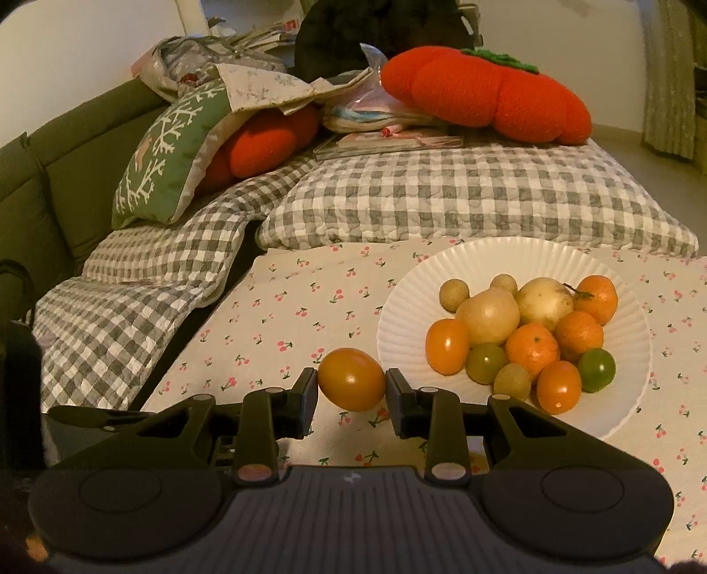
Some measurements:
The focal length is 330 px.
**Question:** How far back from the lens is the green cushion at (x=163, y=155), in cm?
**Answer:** ~42.3 centimeters

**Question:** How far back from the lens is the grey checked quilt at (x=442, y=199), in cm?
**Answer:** ~35.6 centimeters

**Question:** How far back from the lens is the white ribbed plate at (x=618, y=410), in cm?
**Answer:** ~13.7 centimeters

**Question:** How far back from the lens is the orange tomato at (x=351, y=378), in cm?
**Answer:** ~13.5 centimeters

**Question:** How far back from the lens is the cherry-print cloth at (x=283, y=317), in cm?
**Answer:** ~34.3 centimeters

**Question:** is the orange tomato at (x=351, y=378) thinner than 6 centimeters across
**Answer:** yes

